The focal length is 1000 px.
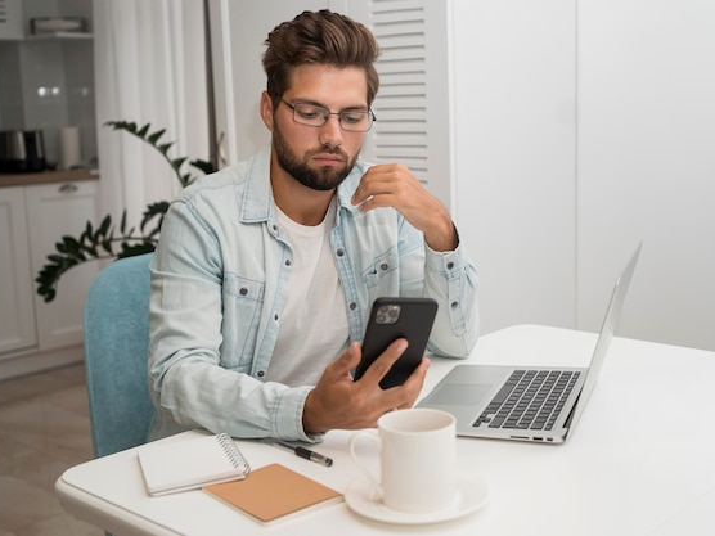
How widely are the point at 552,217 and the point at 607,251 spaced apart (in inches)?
7.6

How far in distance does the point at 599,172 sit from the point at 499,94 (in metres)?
0.37

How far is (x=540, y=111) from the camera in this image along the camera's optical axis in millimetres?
2951

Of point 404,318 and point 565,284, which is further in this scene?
point 565,284

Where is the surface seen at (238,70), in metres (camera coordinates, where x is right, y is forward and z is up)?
(-0.43, 3.56, 0.71)

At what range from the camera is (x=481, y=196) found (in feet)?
9.70

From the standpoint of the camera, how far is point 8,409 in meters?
4.13

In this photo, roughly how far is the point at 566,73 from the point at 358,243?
53.8 inches

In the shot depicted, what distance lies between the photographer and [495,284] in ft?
9.91

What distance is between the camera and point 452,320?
1.70 meters

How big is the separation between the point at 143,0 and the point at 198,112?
1.66ft

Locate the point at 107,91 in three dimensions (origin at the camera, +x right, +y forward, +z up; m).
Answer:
(-1.06, 4.22, 0.75)

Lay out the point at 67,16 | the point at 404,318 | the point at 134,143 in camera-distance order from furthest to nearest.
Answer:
the point at 67,16 > the point at 134,143 > the point at 404,318

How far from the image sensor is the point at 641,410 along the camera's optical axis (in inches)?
56.2

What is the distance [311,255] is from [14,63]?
12.3ft

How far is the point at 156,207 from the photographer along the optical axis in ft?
10.8

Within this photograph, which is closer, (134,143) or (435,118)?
(435,118)

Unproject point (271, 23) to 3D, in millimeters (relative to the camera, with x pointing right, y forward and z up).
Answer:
(-292, 3392, 833)

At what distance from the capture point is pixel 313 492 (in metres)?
1.14

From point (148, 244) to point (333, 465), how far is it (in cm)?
217

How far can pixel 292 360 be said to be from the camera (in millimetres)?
1768

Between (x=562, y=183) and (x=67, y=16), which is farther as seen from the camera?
(x=67, y=16)

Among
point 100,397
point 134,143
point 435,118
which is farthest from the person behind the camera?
point 134,143
